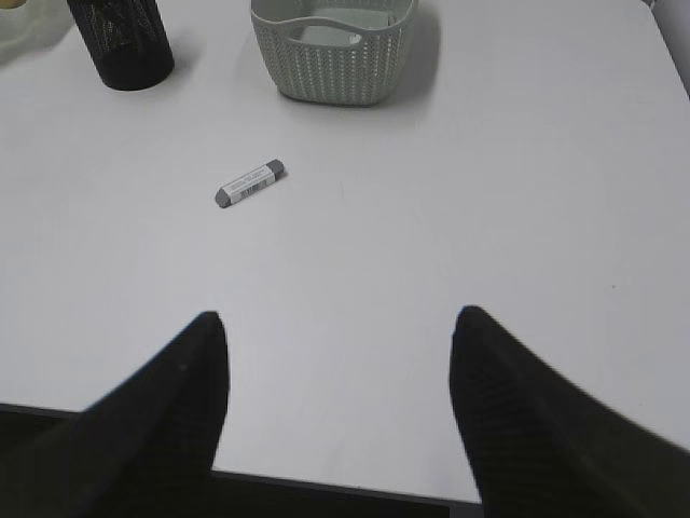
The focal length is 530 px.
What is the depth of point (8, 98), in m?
0.537
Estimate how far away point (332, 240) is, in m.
0.416
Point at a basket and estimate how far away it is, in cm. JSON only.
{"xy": [329, 51], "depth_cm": 46.2}
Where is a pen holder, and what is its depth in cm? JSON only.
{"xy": [123, 32], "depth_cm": 50.1}
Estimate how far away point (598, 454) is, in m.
0.067
